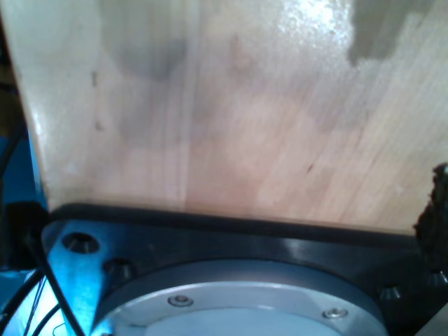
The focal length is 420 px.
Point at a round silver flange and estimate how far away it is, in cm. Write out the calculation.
Position in the image: (257, 297)
Edge pixels: (107, 298), (369, 298)
Apparent size = 369 − 107 = 262 px
True size ≈ 9.2 cm
Depth = focal length × true size ÷ apparent size = 420 × 9.2 ÷ 262 = 14.7 cm
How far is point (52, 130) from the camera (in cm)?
11.4
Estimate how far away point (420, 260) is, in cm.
14.3
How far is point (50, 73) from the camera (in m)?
0.102
